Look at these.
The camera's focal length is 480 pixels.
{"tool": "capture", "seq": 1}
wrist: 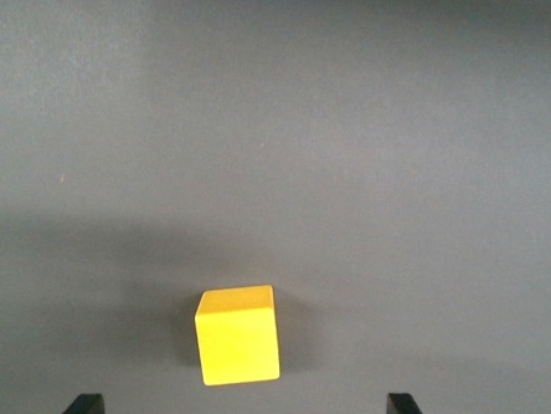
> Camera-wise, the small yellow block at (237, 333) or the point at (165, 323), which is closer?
The small yellow block at (237, 333).
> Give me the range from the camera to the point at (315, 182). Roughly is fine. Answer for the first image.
Roughly 339mm.
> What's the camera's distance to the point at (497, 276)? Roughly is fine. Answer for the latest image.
Roughly 353mm.
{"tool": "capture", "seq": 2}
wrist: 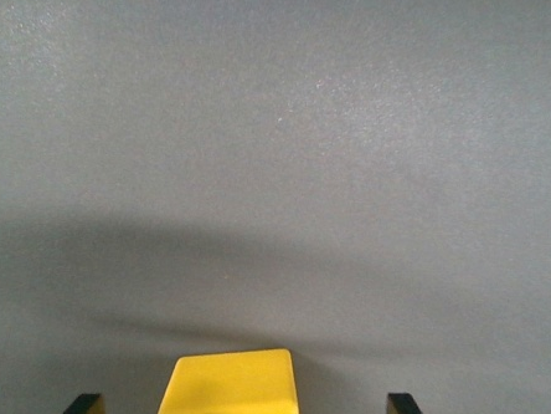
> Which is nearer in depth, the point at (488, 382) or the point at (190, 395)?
The point at (190, 395).
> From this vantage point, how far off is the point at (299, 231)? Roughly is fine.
Roughly 207mm.
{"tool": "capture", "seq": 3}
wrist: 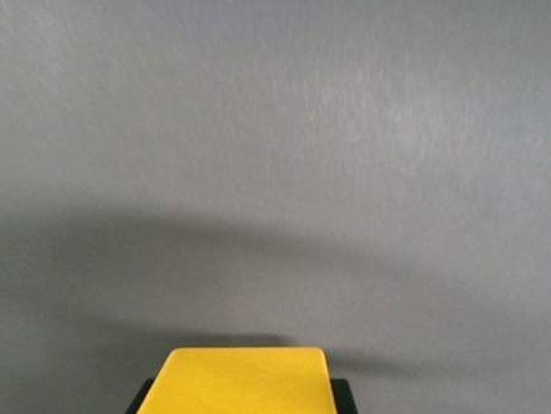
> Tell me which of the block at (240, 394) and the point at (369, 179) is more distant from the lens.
The point at (369, 179).
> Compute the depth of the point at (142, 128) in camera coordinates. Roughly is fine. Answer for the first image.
Roughly 330mm.
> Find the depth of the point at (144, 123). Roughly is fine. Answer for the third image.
Roughly 170mm.
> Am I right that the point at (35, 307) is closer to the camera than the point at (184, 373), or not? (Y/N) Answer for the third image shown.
N.
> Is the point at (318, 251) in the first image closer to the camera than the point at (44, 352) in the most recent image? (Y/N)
N.
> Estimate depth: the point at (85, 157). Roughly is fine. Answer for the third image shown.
Roughly 170mm.
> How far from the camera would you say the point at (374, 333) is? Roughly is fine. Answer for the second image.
Roughly 213mm.
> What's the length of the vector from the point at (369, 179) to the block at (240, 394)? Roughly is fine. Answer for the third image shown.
Roughly 90mm.
